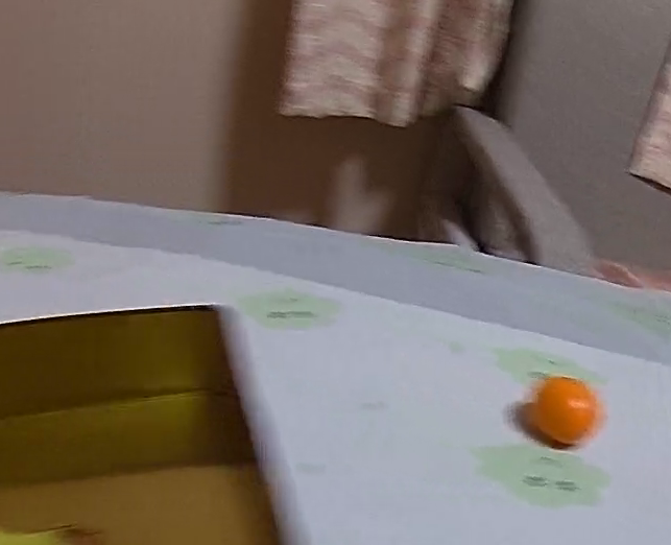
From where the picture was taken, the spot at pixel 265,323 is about 0.396 m away.
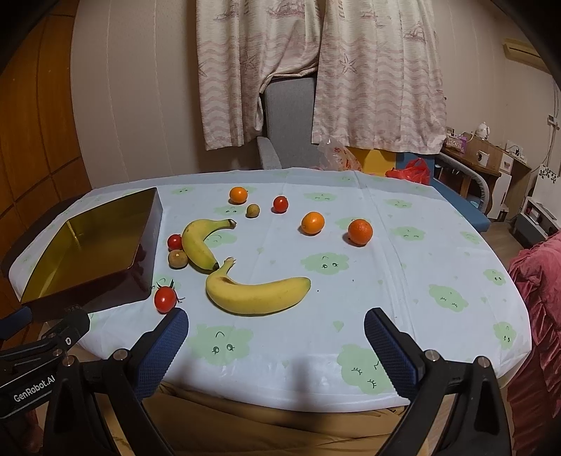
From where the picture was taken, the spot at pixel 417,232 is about 0.339 m away.
